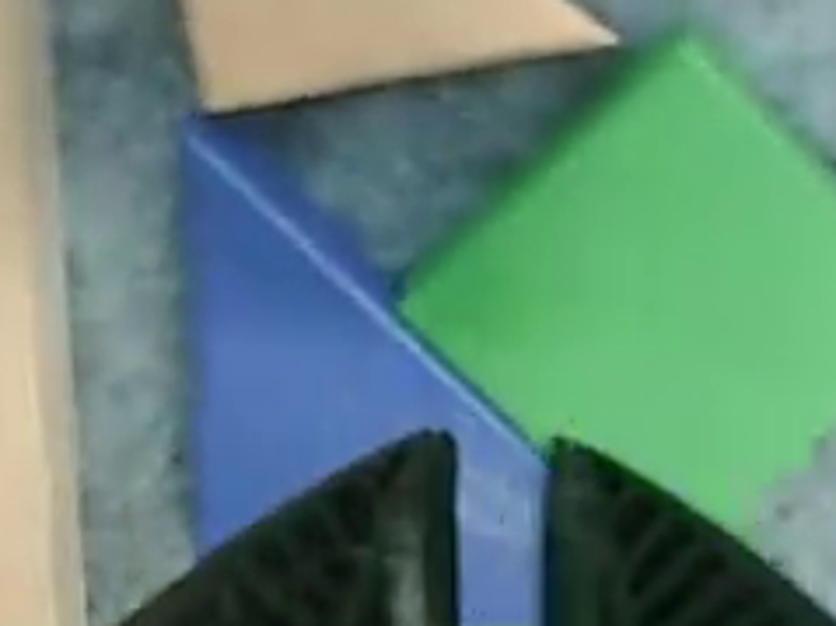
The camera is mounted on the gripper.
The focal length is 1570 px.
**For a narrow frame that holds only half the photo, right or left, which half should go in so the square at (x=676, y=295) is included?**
Right

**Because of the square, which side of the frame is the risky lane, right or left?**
Right

